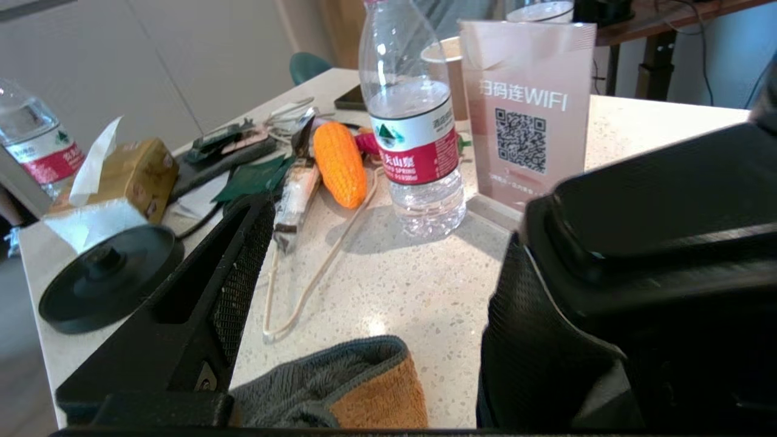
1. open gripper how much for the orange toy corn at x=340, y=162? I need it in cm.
about 4.7 cm
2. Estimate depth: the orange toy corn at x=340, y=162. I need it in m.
about 0.408 m
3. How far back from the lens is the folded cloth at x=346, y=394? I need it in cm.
about 20.8 cm
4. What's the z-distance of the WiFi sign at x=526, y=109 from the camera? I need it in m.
about 0.269 m
